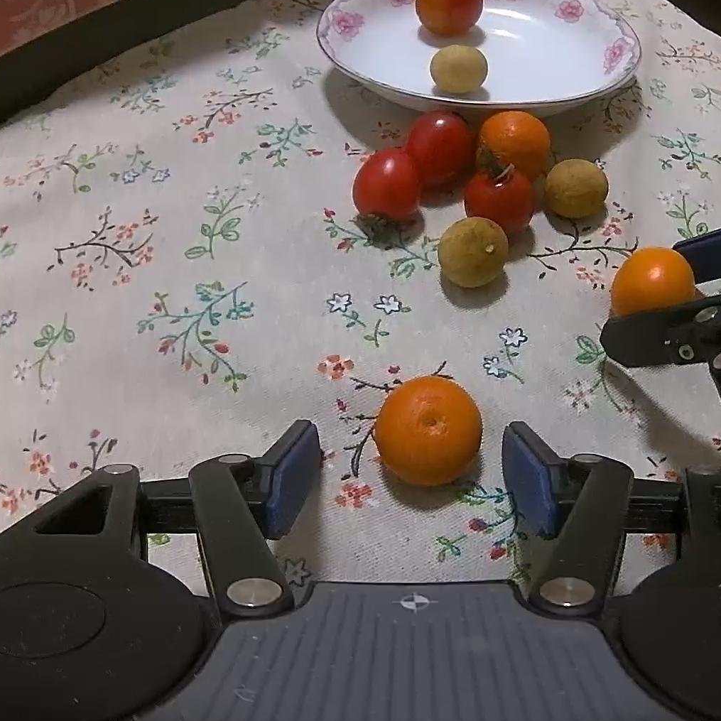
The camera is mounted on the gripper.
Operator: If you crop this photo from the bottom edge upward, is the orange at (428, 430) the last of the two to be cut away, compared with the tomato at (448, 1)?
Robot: no
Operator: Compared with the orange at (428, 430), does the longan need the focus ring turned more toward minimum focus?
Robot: no
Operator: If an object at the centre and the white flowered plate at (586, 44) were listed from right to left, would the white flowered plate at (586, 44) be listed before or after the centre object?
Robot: before
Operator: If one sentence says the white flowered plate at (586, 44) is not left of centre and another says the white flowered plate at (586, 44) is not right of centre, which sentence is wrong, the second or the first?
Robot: the second
